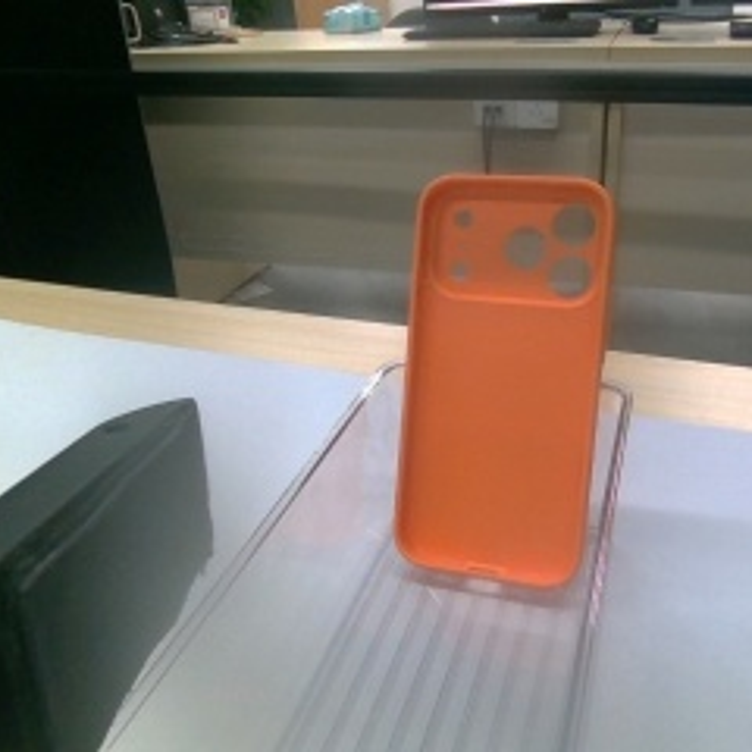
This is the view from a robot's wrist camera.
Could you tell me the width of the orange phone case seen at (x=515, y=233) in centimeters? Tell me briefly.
That'd be about 7.3 cm.
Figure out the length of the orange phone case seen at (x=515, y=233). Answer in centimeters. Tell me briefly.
Probably 15.3 cm.
